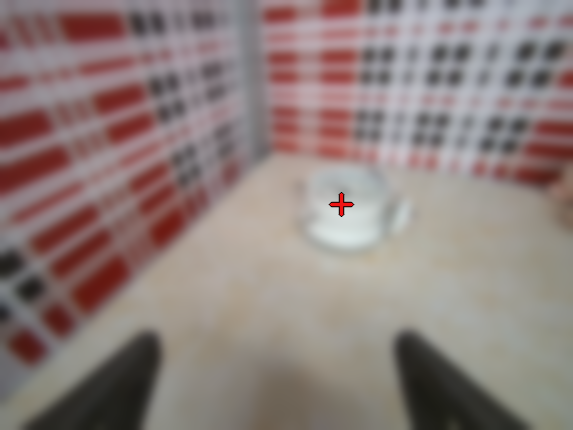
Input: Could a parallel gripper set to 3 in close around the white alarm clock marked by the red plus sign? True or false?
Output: false
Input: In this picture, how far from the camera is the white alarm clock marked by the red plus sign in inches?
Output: 12.1 in, roughly.
